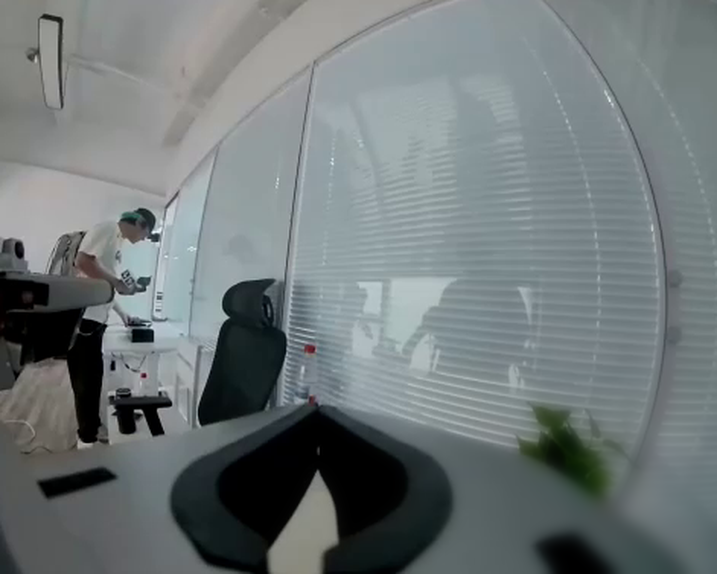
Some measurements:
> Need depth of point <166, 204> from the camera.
262.8 cm
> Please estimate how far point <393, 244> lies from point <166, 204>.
371.1 cm
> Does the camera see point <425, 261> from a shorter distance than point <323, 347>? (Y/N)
Y
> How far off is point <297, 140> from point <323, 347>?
91.9 cm
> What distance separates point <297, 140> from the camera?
93.7 cm
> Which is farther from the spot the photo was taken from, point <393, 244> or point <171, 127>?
point <171, 127>
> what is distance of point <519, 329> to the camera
46.0 cm
